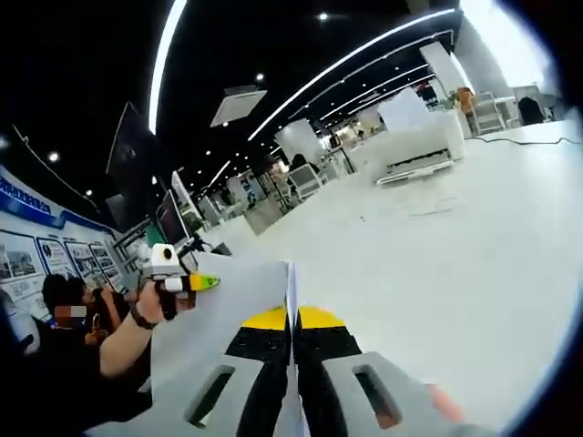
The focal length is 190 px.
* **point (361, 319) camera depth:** 19.3 cm
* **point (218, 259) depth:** 27.5 cm
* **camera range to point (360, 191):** 65.4 cm
